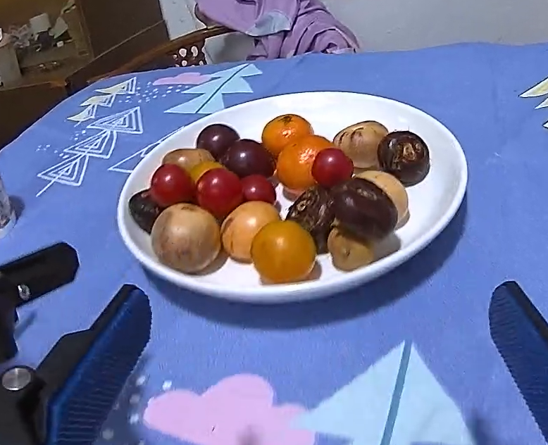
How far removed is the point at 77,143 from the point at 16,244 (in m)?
0.190

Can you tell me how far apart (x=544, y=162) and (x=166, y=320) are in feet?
1.035

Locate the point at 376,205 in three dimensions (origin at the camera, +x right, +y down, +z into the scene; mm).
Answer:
(57, -9, 238)

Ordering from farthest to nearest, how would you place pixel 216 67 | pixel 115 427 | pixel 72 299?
pixel 216 67
pixel 72 299
pixel 115 427

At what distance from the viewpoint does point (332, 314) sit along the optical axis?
0.248 metres

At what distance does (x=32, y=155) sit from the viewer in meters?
0.504

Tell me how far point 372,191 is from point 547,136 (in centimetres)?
22.2

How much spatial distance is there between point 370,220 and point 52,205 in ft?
1.064

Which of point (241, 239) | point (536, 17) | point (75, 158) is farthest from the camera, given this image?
point (536, 17)

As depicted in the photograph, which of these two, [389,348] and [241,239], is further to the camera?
[241,239]

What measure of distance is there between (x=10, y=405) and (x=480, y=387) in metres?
0.201

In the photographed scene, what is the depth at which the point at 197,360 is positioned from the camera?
23.9cm

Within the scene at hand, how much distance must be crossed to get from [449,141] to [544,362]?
10.05 inches

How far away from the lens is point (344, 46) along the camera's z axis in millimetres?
892

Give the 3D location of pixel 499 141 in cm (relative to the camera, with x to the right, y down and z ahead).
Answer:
(20.0, -6.9, 34.5)

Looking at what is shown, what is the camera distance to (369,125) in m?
0.327

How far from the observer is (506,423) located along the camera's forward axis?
170 mm

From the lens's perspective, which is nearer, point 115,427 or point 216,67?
point 115,427

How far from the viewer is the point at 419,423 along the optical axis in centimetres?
18.4

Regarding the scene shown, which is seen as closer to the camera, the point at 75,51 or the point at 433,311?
the point at 433,311

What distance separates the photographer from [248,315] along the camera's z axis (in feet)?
0.847

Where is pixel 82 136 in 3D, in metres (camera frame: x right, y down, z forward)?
(-0.252, -0.105, 0.519)

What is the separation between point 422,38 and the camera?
1.224 m
